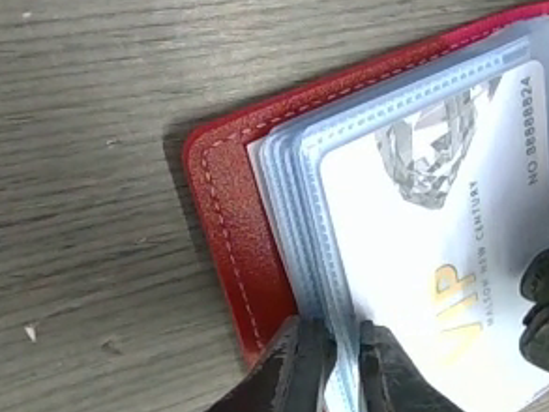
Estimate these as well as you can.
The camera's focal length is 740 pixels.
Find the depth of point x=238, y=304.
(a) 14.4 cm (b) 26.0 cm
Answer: (a) 14.4 cm
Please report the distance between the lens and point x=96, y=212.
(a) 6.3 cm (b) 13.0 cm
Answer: (b) 13.0 cm
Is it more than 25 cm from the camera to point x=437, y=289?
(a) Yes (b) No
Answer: (b) No
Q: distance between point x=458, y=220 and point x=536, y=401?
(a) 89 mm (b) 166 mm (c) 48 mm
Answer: (a) 89 mm
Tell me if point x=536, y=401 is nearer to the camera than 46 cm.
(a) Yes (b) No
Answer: (a) Yes
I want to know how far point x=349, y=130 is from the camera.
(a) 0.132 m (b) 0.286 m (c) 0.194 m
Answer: (a) 0.132 m
